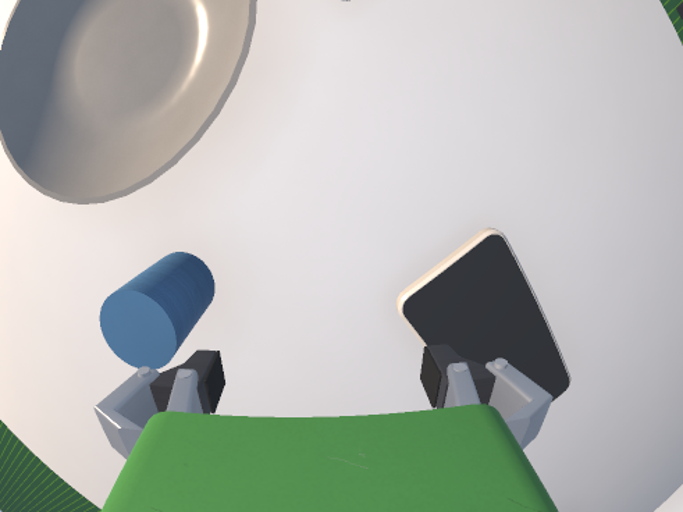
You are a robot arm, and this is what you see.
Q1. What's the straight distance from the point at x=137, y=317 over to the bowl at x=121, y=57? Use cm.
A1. 13.0

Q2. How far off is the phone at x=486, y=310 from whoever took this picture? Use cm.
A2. 17.5

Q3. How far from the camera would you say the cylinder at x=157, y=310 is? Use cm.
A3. 11.5

